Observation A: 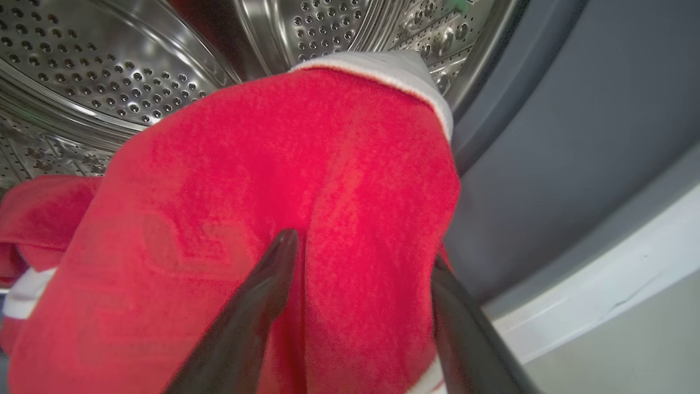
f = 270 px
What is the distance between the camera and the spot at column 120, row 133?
12.9 in
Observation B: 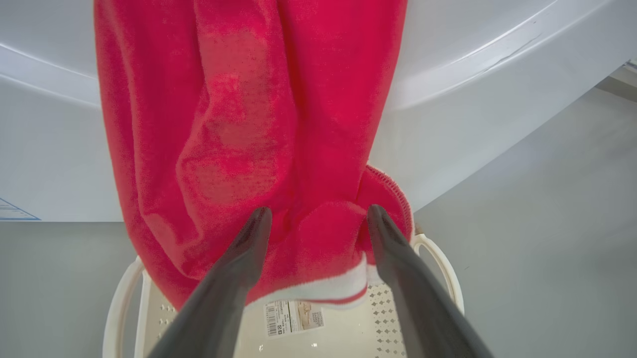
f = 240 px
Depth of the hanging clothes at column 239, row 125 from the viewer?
4.2 in
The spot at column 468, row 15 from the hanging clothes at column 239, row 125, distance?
6.1 in
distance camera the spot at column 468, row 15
5.6 in
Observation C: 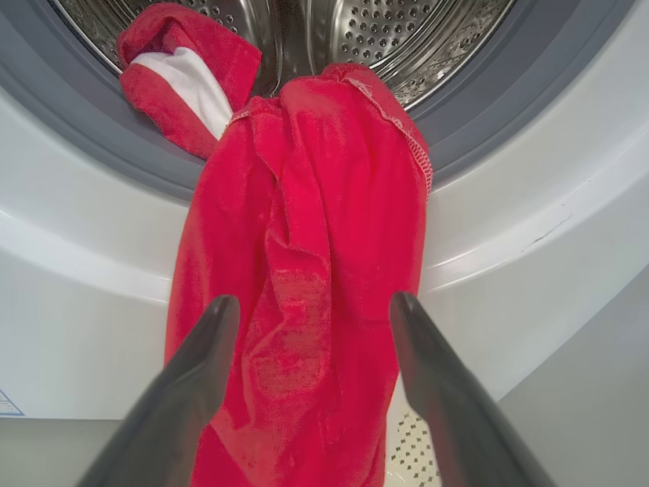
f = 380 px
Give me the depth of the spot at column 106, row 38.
9.9 in
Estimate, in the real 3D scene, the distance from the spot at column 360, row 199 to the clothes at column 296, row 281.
2.2 in
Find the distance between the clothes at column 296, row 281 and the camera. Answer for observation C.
7.2 in
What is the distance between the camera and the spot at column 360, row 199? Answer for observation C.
7.8 in
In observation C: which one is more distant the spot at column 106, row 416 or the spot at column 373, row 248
the spot at column 106, row 416
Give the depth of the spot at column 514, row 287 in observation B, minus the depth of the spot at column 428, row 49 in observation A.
6.2 in
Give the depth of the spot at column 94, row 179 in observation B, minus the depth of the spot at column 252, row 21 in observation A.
-2.9 in
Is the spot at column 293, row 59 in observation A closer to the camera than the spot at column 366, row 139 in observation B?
nope
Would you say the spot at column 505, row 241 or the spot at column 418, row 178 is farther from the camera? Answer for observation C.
the spot at column 505, row 241
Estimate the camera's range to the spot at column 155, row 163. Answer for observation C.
8.4 in
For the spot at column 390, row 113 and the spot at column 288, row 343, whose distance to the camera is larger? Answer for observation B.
the spot at column 288, row 343
